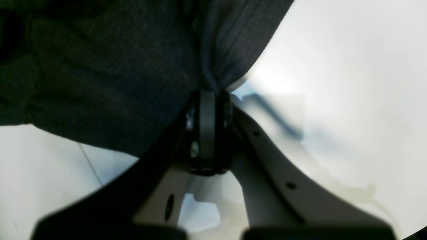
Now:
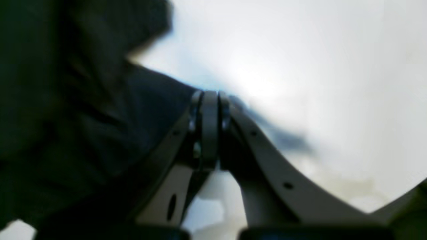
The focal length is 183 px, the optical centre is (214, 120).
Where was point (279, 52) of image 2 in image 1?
[368, 63]
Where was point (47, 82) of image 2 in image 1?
[101, 40]
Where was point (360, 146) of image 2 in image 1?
[419, 181]
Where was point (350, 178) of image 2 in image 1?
[397, 211]
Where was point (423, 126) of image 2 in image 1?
out of view
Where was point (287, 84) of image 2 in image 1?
[365, 100]
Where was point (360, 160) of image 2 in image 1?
[414, 195]
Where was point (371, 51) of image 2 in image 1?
out of view
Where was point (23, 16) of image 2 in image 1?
out of view
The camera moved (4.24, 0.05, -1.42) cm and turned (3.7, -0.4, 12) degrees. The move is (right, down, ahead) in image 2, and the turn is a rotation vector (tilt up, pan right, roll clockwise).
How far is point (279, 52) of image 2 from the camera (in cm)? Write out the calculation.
Same point in image 1: (368, 63)
Lens distortion: small
With the camera's turn undone = (368, 63) rotated by (-3.7, 0.4, -12) degrees = (353, 45)
Parallax in x = 353 − 279 = 74 px
Pixels from centre = 353 − 214 = 139 px
Depth = (focal length × move right − pixels from centre × move ahead) / parallax = (183 × 4.24 − 139 × (-1.42)) / 74 = (775.92 − (-197.38)) / 74 = 973.3 / 74 = 13.2 cm
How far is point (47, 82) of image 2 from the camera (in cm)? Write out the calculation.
Same point in image 1: (101, 40)
Lens distortion: small
With the camera's turn undone = (101, 40) rotated by (-3.7, 0.4, -12) degrees = (93, 78)
Parallax in x = 93 − 47 = 46 px
Pixels from centre = 93 − 214 = -121 px
Depth = (focal length × move right − pixels from centre × move ahead) / parallax = (183 × 4.24 − (-121) × (-1.42)) / 46 = (775.92 − 171.82) / 46 = 604.1 / 46 = 13.1 cm
